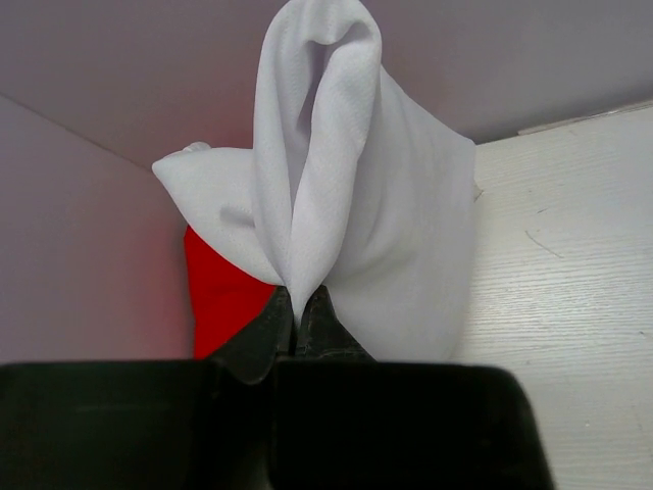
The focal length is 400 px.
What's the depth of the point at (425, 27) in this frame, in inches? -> Looks like 10.5 in.
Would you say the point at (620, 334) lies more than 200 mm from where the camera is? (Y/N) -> Y.
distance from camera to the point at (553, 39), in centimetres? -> Approximately 28.9 cm.
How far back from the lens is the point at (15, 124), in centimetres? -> It's 30.2 cm away.
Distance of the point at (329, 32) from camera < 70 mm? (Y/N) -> N.
